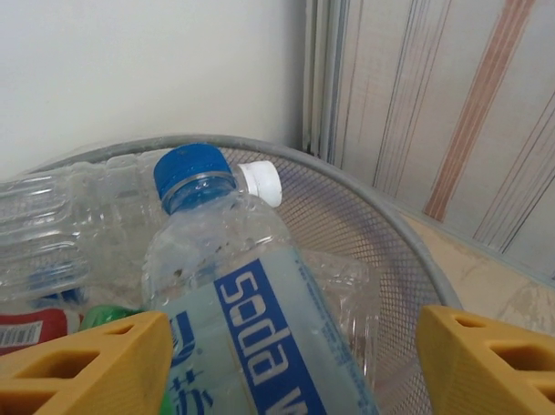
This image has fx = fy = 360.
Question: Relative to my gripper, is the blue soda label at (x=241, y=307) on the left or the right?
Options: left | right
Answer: left

